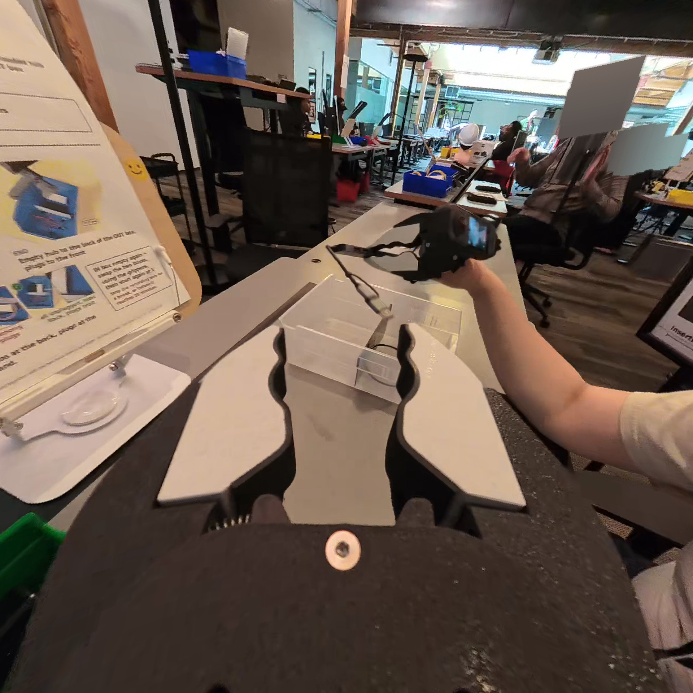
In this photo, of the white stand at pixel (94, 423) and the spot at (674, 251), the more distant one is the spot at (674, 251).
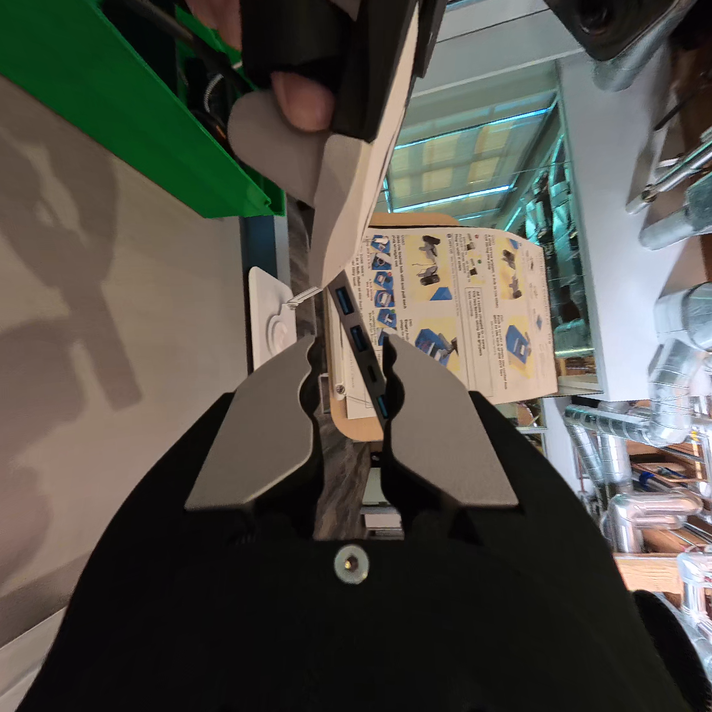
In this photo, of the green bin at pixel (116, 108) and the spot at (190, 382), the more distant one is the spot at (190, 382).
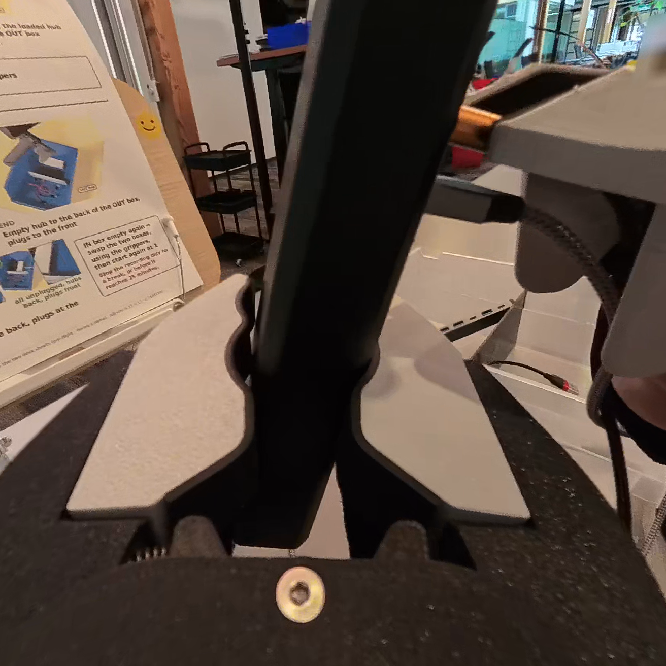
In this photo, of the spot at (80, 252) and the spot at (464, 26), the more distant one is the spot at (80, 252).
